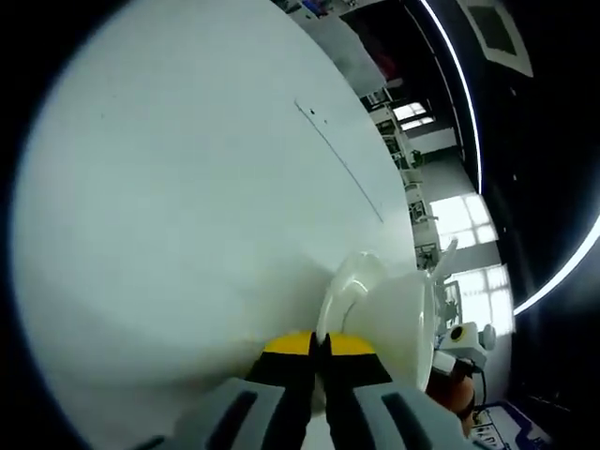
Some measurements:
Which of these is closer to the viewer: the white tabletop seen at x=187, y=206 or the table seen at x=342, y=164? the white tabletop
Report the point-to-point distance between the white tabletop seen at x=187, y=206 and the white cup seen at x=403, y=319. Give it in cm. approx. 13.9 centimetres
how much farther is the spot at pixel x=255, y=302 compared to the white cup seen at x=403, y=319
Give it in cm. approx. 2.6 centimetres
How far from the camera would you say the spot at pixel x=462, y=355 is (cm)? approx. 16.9 centimetres
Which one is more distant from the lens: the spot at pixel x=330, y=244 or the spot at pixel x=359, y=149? the spot at pixel x=359, y=149
